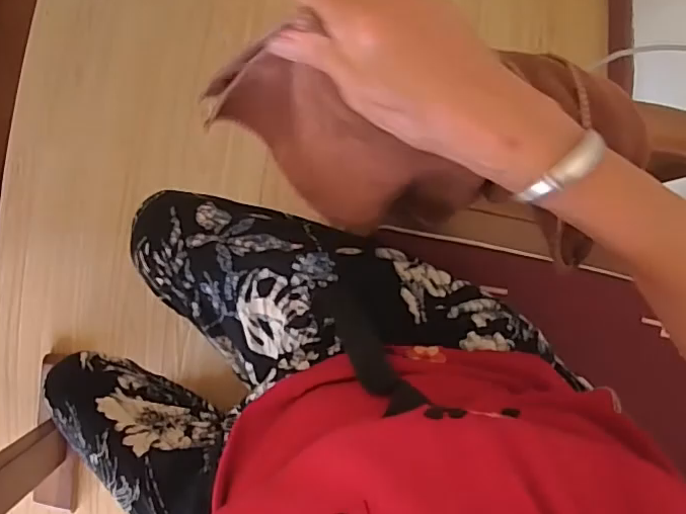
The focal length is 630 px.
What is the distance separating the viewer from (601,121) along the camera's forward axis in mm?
321

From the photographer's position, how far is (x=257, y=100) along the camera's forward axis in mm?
419

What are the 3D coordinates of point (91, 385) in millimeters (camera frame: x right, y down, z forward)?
(-251, 123, 584)

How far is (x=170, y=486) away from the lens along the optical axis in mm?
509

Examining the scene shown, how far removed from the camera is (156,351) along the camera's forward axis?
1000mm

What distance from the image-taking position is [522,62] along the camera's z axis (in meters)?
0.339

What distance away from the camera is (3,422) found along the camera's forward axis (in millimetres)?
972

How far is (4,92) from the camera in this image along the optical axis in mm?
358

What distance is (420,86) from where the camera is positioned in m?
0.283

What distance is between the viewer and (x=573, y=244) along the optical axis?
0.350 metres
